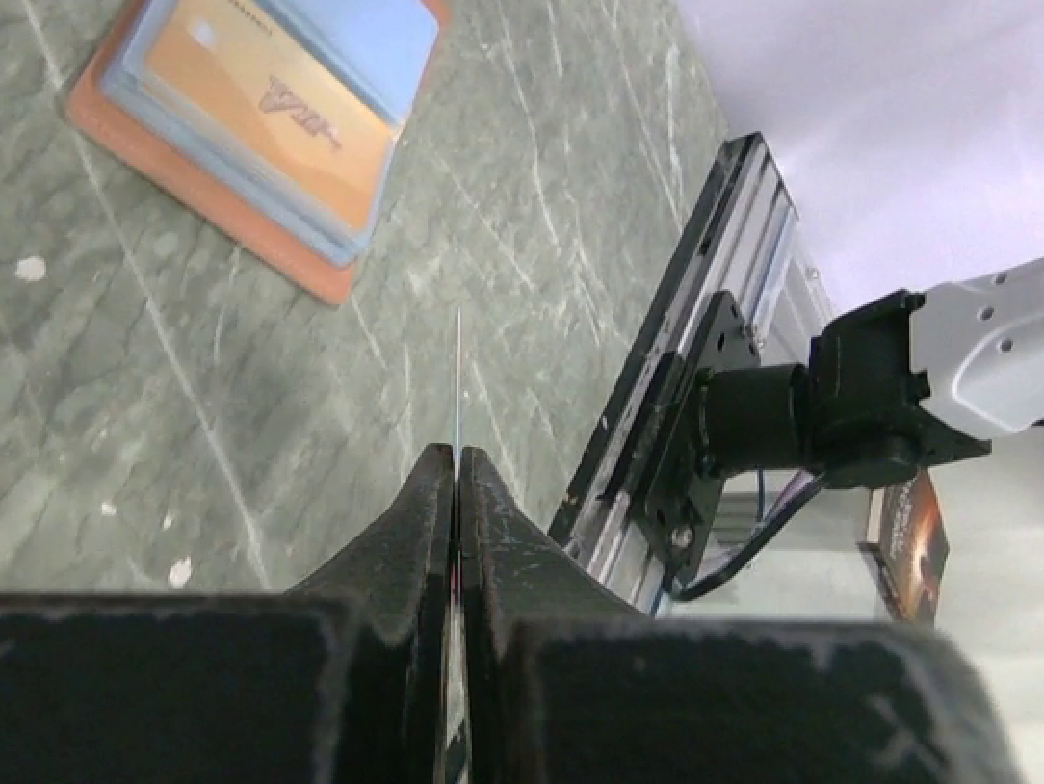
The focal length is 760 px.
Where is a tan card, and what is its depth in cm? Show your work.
Position in the image: (222, 52)
Edges: (171, 15), (381, 172)
Apparent span = sqrt((381 - 171)^2 + (172 - 15)^2) = 262 px
True span: about 8.5 cm
Distance = focal length * true span / apparent span = 760 * 8.5 / 262 = 24.7 cm
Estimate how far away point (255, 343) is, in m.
0.250
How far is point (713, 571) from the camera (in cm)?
46.8
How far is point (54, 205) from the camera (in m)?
0.208
